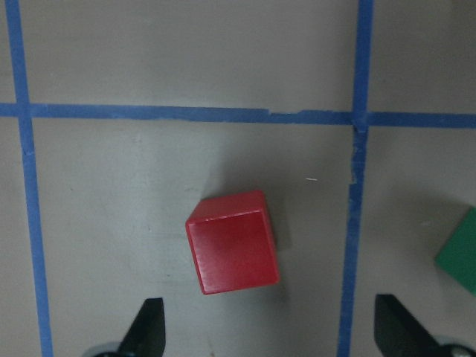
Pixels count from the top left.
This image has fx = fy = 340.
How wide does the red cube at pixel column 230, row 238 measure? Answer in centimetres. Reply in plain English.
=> Best guess: 4.8 cm.
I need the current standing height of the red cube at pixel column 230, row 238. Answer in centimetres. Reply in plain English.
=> I'd say 5.0 cm.
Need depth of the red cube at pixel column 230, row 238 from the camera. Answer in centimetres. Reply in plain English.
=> Roughly 20.2 cm from the viewpoint.
